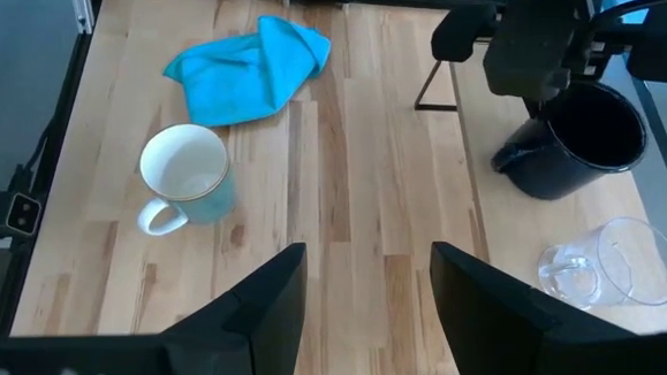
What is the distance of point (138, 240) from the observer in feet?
1.605

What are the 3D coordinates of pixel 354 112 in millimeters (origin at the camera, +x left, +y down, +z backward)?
(-34, -123, -609)

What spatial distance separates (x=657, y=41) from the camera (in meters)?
0.256

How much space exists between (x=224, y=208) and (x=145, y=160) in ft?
0.384

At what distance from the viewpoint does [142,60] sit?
0.604 m

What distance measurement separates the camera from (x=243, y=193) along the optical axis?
0.532 m

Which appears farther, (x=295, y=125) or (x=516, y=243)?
(x=295, y=125)

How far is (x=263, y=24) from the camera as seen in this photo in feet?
1.997

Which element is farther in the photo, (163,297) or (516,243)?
(163,297)

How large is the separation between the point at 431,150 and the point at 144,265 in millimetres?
447

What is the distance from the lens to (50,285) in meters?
0.456

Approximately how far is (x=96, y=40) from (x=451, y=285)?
715 mm

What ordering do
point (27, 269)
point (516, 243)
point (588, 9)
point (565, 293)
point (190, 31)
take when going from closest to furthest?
point (588, 9), point (565, 293), point (516, 243), point (27, 269), point (190, 31)

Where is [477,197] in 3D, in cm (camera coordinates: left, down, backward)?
(-15.7, 1.1, -40.3)

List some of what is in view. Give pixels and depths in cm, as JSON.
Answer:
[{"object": "shelf", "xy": [503, 238], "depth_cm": 38.4}]

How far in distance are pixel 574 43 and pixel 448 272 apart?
26.0cm

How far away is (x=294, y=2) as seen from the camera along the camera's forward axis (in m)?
0.691

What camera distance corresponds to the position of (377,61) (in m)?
0.657
